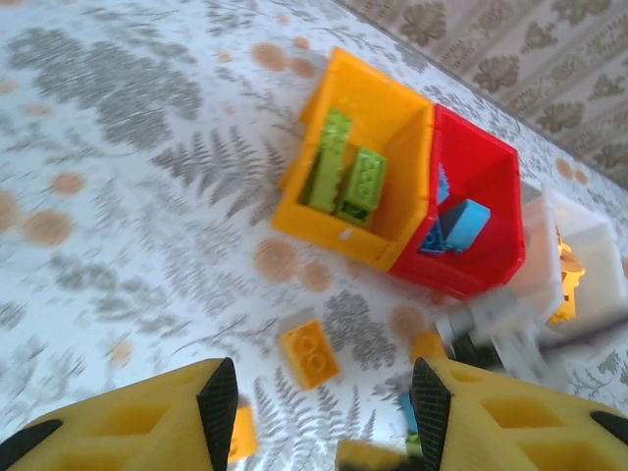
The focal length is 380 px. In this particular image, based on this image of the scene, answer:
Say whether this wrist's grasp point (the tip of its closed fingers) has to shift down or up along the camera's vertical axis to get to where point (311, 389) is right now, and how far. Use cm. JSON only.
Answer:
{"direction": "down", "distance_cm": 8.4}

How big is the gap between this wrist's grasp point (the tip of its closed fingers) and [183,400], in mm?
36

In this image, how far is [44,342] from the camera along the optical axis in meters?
0.25

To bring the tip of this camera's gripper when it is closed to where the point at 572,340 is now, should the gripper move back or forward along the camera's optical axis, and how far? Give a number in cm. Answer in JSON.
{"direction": "forward", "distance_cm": 3.9}

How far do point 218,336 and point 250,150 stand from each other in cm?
17.8

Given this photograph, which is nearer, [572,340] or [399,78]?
[572,340]

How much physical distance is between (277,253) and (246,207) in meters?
0.05

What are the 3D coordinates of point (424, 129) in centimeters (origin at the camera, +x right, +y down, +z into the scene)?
(10.6, -10.6, 37.6)

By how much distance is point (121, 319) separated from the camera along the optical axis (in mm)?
277

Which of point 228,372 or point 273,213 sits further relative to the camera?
point 273,213

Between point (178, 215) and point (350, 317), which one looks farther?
point (350, 317)

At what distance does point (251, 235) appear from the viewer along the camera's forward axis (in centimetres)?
34.3

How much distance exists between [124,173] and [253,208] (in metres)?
0.11

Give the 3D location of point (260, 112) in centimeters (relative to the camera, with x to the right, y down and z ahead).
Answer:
(-5.9, -12.8, 39.5)

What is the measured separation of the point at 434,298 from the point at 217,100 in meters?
0.30

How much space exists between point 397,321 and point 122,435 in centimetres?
33.7

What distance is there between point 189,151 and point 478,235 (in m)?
0.32

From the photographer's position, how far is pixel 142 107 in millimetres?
342

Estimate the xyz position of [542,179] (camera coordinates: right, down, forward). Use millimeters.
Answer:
(342, -87, 577)

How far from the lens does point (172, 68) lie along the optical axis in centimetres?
36.9

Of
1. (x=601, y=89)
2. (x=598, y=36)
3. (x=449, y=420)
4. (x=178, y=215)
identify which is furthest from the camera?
(x=601, y=89)

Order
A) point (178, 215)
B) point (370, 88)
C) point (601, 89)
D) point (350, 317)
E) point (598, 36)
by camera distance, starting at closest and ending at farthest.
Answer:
point (178, 215), point (350, 317), point (370, 88), point (598, 36), point (601, 89)

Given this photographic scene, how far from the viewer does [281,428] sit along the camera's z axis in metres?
0.30

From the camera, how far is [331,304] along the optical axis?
353 mm

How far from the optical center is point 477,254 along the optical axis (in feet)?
1.36

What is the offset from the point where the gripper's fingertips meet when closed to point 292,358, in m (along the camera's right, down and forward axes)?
(-0.021, 0.063, 0.209)

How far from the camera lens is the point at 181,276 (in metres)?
0.30
